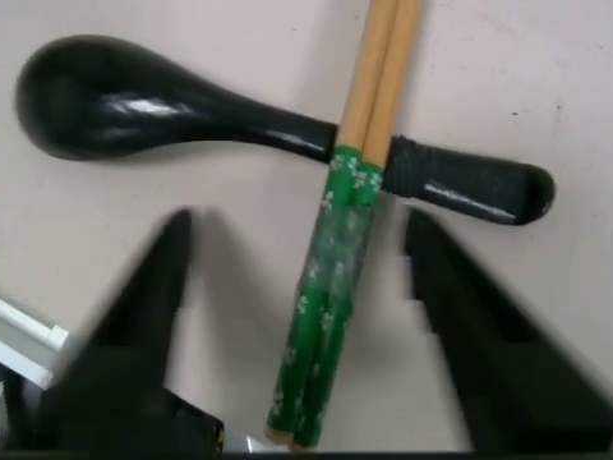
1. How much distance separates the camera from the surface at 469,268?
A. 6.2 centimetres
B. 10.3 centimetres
B. 10.3 centimetres
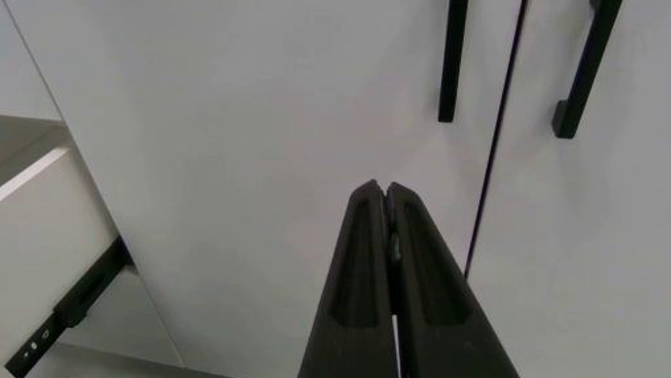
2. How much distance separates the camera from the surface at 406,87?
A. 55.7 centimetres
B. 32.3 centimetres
B. 32.3 centimetres
